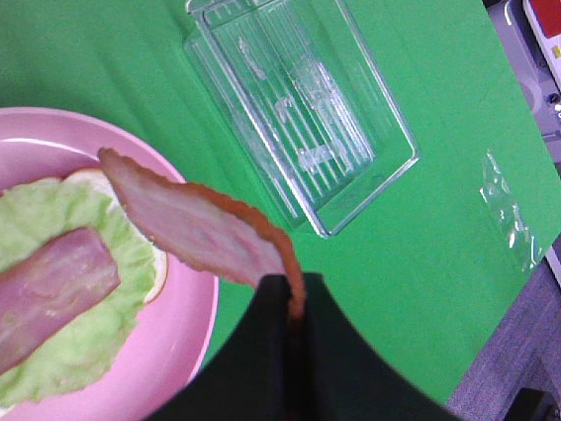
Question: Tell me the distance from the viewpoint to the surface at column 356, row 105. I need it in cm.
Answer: 45.4 cm

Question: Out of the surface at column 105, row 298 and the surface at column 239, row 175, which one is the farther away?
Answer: the surface at column 239, row 175

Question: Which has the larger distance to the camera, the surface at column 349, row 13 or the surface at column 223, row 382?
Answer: the surface at column 349, row 13

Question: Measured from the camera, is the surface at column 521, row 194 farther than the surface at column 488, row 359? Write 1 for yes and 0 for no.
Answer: 0

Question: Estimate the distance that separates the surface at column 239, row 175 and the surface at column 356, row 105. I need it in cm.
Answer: 14.5 cm

